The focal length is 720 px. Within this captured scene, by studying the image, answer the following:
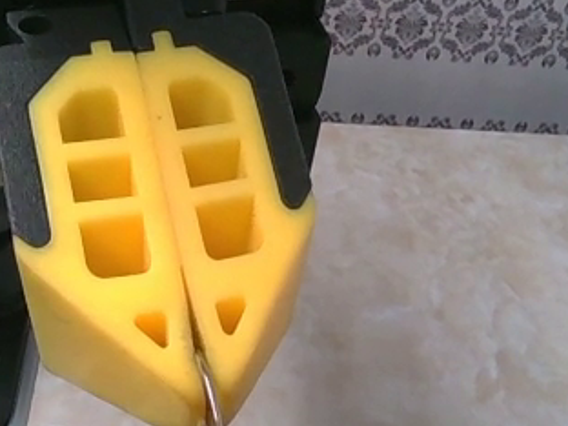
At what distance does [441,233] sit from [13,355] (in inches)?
13.50

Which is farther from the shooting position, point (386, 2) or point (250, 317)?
point (386, 2)

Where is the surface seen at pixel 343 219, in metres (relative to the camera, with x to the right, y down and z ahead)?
(0.046, 0.006, 0.587)

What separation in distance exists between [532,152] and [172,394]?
652mm

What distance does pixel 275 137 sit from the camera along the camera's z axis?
0.415 feet

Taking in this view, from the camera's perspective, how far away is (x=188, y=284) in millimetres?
112

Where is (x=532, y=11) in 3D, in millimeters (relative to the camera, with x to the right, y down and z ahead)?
(234, -191, 729)

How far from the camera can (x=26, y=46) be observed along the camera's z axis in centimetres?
12.6

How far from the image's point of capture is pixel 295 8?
0.167m

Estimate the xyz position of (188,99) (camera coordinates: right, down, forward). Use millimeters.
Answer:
(-17, -20, 130)

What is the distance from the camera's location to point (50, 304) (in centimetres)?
11.0

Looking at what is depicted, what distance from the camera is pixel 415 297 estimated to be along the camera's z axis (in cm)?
52.9

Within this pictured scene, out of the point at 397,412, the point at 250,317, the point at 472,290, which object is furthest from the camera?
the point at 472,290

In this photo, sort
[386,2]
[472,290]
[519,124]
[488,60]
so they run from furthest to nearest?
[519,124]
[488,60]
[386,2]
[472,290]

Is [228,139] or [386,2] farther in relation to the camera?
[386,2]

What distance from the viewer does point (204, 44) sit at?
13.2 cm

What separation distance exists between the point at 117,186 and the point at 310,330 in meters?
0.380

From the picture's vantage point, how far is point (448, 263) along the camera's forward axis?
22.17 inches

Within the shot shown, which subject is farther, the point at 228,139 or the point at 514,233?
the point at 514,233

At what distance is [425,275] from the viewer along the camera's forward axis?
548 millimetres

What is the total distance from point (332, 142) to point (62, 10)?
54.3 cm

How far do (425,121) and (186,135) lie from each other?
69.6 cm
